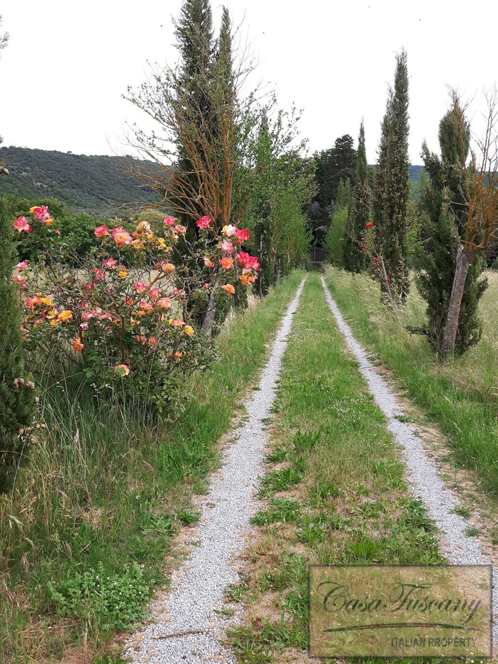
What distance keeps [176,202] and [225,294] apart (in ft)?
13.0

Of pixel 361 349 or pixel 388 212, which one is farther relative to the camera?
pixel 388 212

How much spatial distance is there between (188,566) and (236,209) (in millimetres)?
7191

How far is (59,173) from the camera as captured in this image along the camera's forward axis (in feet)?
134

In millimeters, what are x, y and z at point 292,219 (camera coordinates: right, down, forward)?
(2061, -5354, 19891)

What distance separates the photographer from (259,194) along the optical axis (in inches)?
352

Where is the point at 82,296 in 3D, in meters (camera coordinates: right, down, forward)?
(-1.44, -0.31, 3.59)

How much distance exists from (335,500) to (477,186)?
4.50 m

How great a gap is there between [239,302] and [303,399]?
616 centimetres

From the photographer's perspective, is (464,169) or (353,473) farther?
(464,169)

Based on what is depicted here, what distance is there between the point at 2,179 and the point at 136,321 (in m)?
21.7

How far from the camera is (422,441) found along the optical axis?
4.11 m

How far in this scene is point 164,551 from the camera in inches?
99.0

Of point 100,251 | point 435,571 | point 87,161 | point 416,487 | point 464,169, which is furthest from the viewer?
point 87,161

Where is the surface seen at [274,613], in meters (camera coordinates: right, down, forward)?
(0.13, 1.40, 2.07)

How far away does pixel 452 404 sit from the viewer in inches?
180

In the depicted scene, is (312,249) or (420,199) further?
(312,249)

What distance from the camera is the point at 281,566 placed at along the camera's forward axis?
2.36 meters

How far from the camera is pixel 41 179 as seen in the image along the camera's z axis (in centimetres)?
3806

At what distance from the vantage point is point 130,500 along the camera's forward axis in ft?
9.35

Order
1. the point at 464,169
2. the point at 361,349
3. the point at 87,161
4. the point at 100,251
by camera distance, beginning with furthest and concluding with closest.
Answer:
the point at 87,161 → the point at 361,349 → the point at 464,169 → the point at 100,251

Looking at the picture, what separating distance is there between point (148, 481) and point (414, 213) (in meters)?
13.8

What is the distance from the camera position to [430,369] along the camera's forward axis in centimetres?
607
